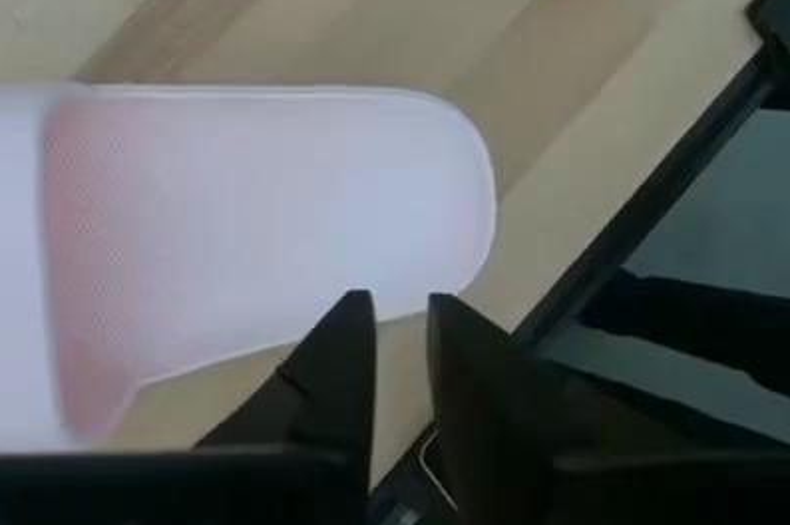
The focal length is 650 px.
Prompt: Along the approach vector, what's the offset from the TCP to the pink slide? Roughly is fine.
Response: 4 cm.

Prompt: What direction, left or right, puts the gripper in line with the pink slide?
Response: Left.

